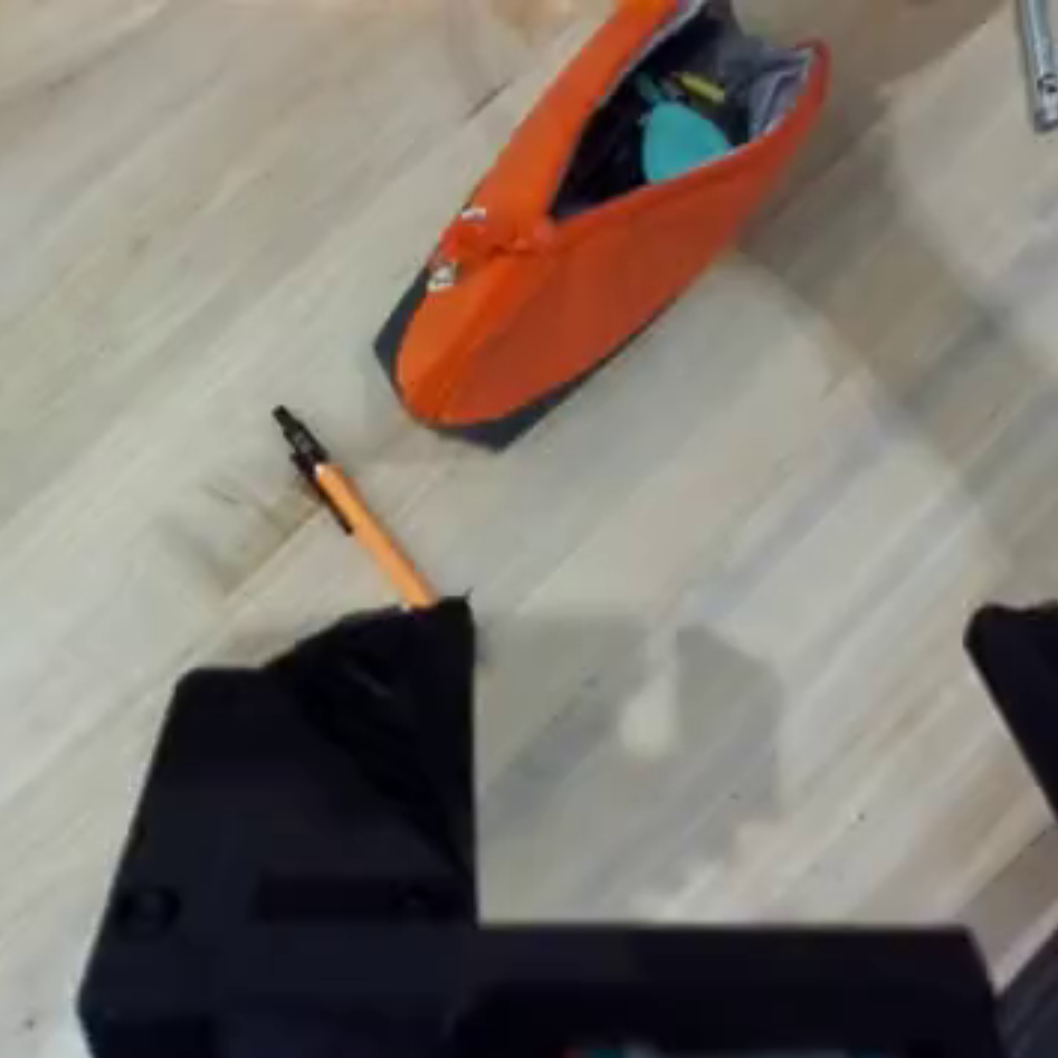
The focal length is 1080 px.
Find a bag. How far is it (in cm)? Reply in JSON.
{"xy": [597, 222], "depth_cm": 40.8}
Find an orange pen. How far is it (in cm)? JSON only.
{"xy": [350, 511], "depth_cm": 47.3}
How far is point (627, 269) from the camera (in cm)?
43.6
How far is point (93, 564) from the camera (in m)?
0.472
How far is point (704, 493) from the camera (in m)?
0.493
